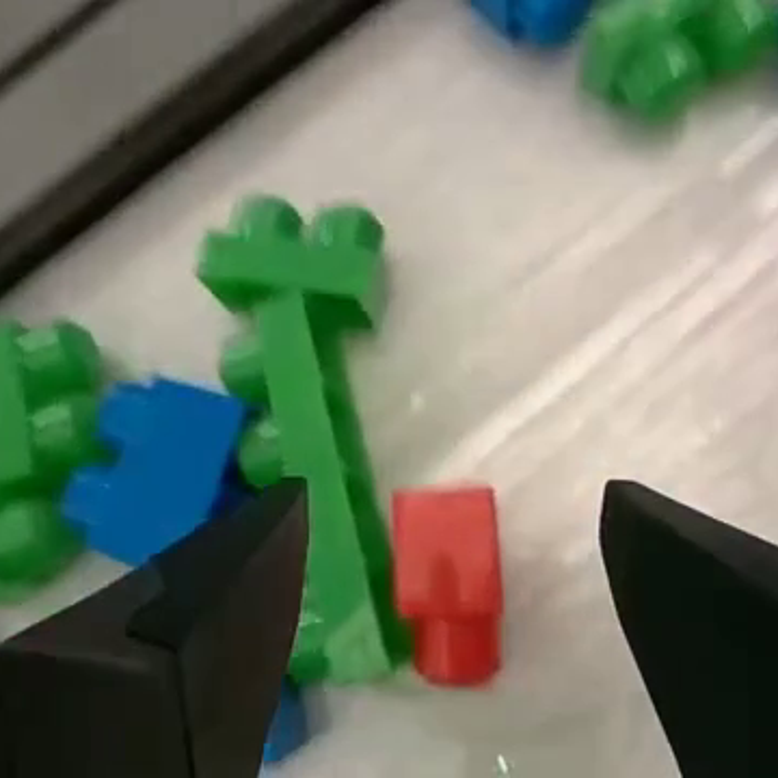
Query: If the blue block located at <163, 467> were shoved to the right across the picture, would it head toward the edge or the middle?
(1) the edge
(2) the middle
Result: 2
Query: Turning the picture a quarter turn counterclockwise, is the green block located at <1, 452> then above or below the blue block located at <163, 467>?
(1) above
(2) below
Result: 2
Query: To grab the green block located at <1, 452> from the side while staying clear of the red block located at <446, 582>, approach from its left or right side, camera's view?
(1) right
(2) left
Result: 2
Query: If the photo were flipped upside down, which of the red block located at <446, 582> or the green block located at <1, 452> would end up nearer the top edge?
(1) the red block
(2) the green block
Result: 1
